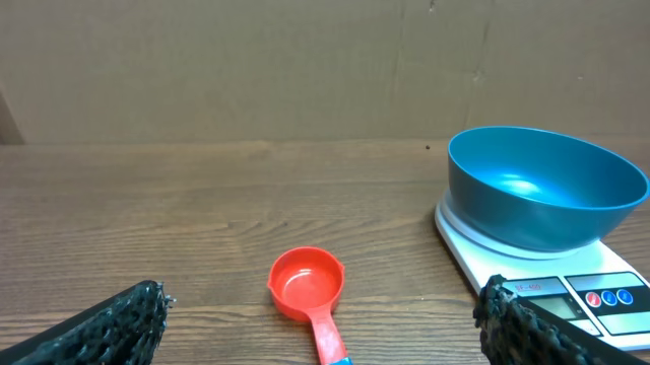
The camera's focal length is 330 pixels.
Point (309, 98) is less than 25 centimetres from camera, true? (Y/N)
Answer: N.
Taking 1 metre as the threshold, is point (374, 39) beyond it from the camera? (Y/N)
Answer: N.
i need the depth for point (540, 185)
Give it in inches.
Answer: Approximately 15.0 inches.
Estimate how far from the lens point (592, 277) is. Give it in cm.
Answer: Looks like 29.6 centimetres.
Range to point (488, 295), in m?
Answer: It's about 0.095 metres away.
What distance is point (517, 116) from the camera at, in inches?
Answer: Point (517, 116) sits about 24.4 inches away.
